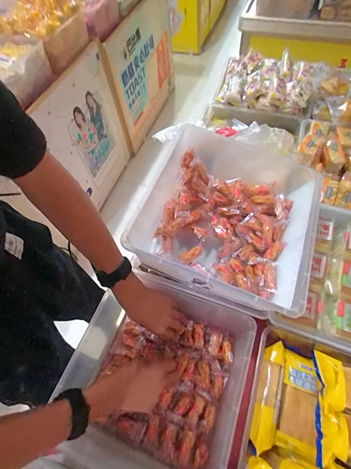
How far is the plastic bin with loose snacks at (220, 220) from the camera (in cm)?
49.7
